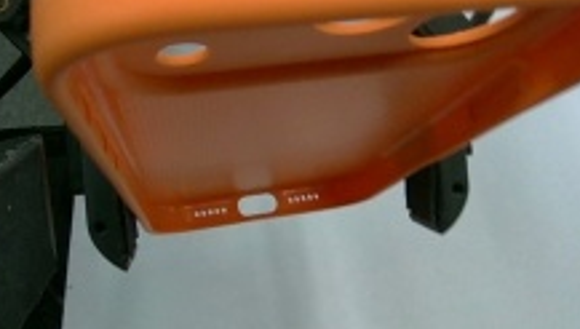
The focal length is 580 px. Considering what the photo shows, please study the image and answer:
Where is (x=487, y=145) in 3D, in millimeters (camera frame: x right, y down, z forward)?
(101, -10, 301)

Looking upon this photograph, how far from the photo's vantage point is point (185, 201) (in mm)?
156

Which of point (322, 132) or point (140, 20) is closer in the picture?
point (140, 20)

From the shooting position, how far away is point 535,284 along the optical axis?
0.26m

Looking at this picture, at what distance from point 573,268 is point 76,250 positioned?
216 millimetres

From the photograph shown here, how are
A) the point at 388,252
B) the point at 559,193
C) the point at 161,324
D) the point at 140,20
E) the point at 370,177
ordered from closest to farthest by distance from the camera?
the point at 140,20 → the point at 370,177 → the point at 161,324 → the point at 388,252 → the point at 559,193

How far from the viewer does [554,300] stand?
25.3cm

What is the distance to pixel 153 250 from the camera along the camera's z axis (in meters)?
0.25

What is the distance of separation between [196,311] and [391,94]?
163 mm

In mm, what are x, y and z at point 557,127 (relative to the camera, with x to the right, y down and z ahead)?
(142, -20, 312)

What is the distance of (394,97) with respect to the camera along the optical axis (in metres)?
0.10

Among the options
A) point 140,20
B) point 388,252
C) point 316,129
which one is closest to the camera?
point 140,20

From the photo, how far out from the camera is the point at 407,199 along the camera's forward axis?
0.534 feet

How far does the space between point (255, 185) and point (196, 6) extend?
108 mm

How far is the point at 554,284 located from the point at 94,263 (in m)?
0.20

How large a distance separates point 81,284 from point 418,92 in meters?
0.18

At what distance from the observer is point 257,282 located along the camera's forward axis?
248 mm

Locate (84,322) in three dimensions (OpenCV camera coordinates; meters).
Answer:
(-0.081, 0.062, 0.231)

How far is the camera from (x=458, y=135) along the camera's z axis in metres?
0.12

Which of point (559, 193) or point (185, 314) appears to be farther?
point (559, 193)

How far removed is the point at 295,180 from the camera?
15.5 cm

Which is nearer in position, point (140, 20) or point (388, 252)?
point (140, 20)
